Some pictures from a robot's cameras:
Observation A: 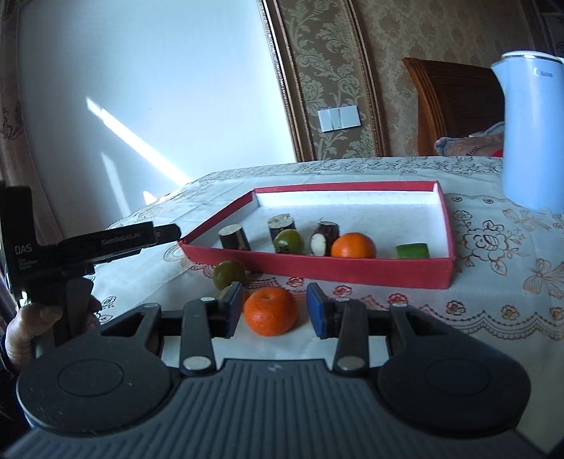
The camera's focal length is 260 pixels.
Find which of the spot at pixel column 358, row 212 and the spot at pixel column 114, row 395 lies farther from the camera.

spot at pixel column 358, row 212

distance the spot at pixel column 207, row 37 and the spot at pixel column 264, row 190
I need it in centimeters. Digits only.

83.6

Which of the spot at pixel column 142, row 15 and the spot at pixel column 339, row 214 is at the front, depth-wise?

spot at pixel column 339, row 214

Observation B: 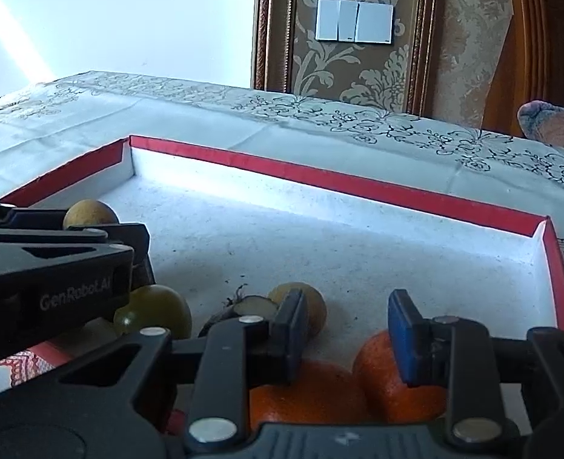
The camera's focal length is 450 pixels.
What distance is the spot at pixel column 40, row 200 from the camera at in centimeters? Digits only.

28.1

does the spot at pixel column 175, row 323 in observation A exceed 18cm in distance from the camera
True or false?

false

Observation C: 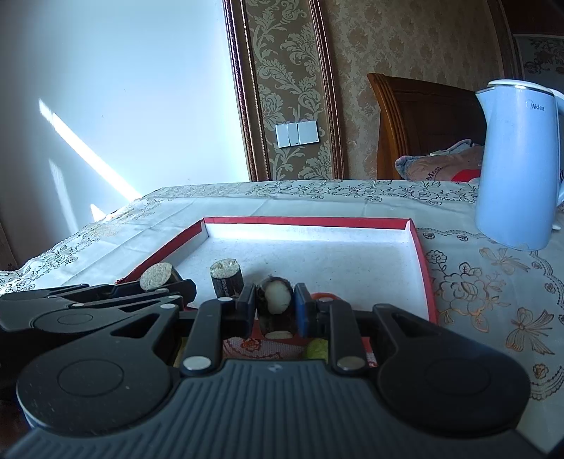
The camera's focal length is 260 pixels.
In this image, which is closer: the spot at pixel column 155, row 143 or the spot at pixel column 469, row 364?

spot at pixel column 469, row 364

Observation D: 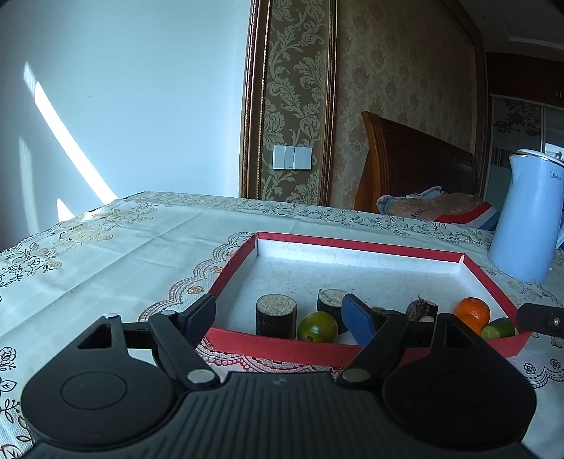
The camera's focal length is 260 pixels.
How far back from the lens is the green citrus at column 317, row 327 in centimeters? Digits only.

19.4

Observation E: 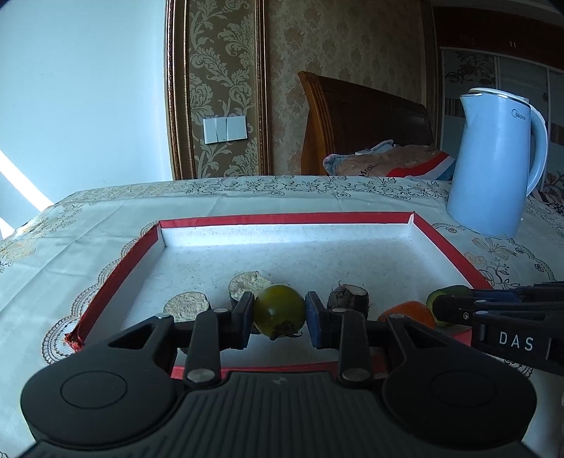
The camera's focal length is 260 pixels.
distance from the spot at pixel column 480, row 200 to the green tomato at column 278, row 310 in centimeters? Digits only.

37.5

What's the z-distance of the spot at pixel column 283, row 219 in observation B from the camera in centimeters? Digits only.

30.4

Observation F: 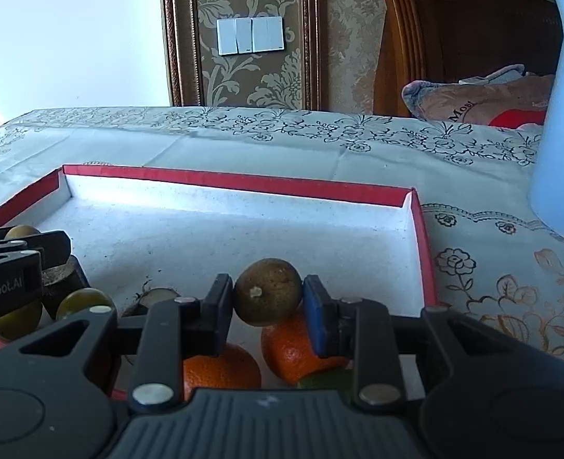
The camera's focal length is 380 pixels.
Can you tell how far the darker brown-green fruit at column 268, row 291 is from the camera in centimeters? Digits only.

13.7

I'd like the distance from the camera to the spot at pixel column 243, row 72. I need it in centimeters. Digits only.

90.9

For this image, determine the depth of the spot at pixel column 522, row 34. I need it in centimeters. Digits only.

125.9

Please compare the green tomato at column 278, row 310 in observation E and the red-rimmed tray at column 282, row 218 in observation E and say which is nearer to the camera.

green tomato

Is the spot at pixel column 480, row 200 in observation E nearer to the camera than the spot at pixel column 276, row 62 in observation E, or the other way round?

spot at pixel column 480, row 200 in observation E

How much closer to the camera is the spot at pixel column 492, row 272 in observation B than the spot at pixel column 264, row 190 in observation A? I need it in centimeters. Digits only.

21.6

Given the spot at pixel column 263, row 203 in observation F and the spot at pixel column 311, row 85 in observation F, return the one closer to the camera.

spot at pixel column 263, row 203 in observation F

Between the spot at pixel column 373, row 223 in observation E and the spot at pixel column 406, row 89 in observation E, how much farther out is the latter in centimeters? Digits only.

153.7

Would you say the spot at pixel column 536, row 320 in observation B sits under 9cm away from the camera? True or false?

false

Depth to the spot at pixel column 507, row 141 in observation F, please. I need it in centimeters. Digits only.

45.3

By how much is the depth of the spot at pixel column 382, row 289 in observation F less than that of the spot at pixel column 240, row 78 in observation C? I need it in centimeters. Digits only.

61.5

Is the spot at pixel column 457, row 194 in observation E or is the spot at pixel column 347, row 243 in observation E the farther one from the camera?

spot at pixel column 457, row 194 in observation E

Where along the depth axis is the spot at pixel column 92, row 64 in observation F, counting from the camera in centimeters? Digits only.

79.0

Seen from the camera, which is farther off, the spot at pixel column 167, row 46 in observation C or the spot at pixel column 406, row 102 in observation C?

spot at pixel column 406, row 102 in observation C

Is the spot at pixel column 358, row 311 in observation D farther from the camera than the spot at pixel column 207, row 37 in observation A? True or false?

false

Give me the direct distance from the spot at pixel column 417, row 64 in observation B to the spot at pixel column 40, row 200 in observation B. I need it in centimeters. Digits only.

90.4

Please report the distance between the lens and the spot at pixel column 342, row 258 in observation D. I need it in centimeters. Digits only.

35.1

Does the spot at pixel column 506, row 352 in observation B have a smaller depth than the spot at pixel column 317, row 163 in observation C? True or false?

true

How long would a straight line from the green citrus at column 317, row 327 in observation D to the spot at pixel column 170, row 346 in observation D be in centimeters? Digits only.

14.3

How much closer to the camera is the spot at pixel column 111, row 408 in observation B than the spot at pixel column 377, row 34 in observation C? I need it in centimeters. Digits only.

93.8

